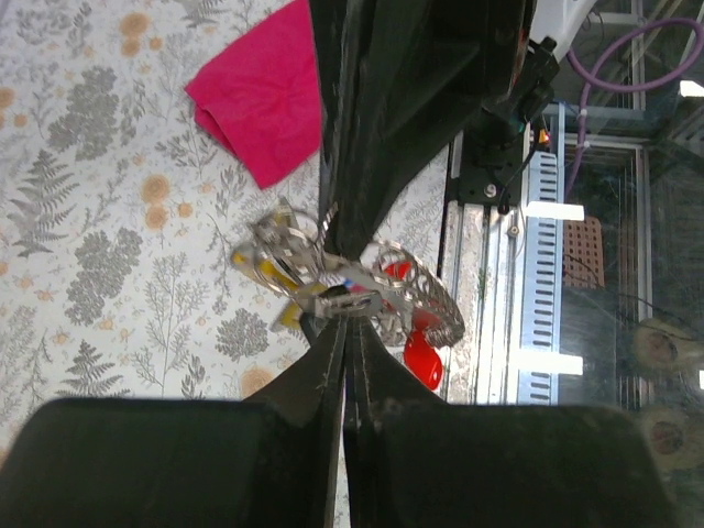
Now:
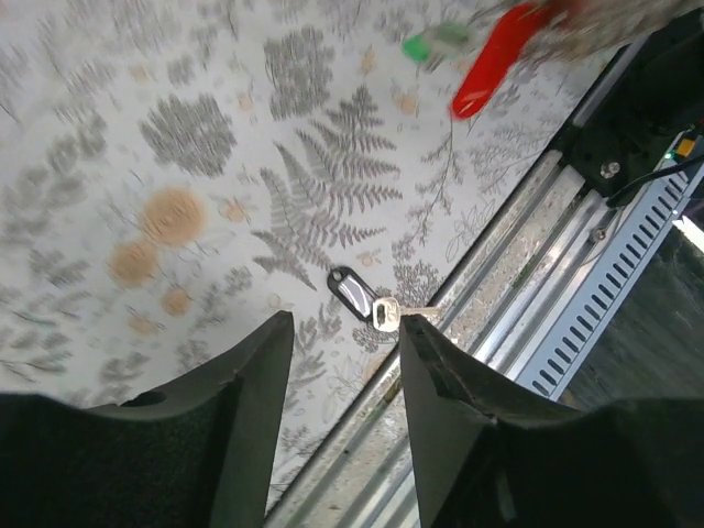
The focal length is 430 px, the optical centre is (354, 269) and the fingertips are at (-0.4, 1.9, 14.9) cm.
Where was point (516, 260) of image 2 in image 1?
[469, 283]
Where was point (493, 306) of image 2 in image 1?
[473, 320]
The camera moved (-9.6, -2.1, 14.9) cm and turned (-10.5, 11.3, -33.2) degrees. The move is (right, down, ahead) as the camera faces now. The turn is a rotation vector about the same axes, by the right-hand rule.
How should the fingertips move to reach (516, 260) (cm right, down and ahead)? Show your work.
Match in image 1: (469, 283)
Lens distortion: small
Without the rotation = (469, 283) rotated by (10.5, -11.3, 33.2) degrees = (382, 244)
Disparity in x = 382 - 516 = -134 px
Pixels from centre = 382 - 354 = 28 px
Depth = (focal length * move right - pixels from centre * move ahead) / disparity = (430 * (-9.6) - 28 * 14.9) / (-134) = (-4128 - 417.2) / (-134) = -4545.2 / (-134) = 33.9 cm
Right of the camera = (x - centre x) * depth / focal length = (516 - 354) * 33.9 / 430 = 12.8 cm
Down from the camera = (y - centre y) * depth / focal length = (260 - 269) * 33.9 / 430 = -0.7 cm
Offset = (right, down, depth) - fingertips = (12.8, -0.7, 33.9) - (-0.4, 1.9, 14.9) = (13.2, -2.6, 19.0) cm
Would the fingertips close on that exact spot? no
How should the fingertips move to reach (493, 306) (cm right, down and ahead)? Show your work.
Match in image 1: (473, 320)
Lens distortion: small
Without the rotation = (473, 320) rotated by (10.5, -11.3, 33.2) degrees = (365, 276)
Disparity in x = 365 - 493 = -128 px
Pixels from centre = 365 - 354 = 11 px
Depth = (focal length * move right - pixels from centre * move ahead) / disparity = (430 * (-9.6) - 11 * 14.9) / (-128) = (-4128 - 163.9) / (-128) = -4291.9 / (-128) = 33.5 cm
Right of the camera = (x - centre x) * depth / focal length = (493 - 354) * 33.5 / 430 = 10.8 cm
Down from the camera = (y - centre y) * depth / focal length = (306 - 269) * 33.5 / 430 = 2.9 cm
Offset = (right, down, depth) - fingertips = (10.8, 2.9, 33.5) - (-0.4, 1.9, 14.9) = (11.2, 1.0, 18.6) cm
Would the fingertips close on that exact spot? no
